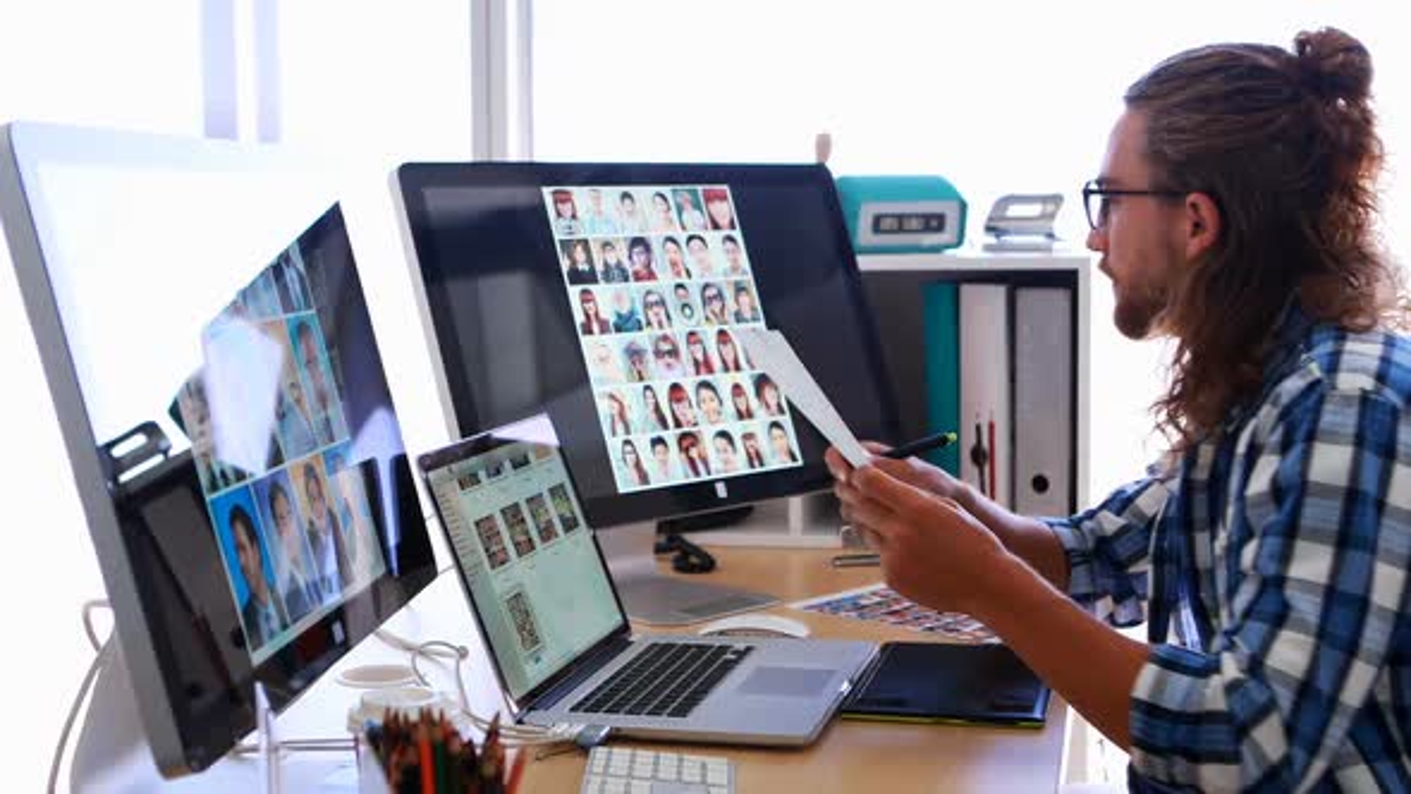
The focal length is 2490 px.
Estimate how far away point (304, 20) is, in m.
3.09
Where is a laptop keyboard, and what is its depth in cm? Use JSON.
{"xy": [663, 680], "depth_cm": 244.8}
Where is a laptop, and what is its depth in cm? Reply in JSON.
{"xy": [589, 620], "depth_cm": 253.0}
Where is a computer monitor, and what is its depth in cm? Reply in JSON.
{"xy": [646, 321], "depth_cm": 282.5}
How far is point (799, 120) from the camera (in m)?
3.87
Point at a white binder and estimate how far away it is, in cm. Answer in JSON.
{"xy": [1043, 400], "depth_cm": 319.0}
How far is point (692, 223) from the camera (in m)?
2.90
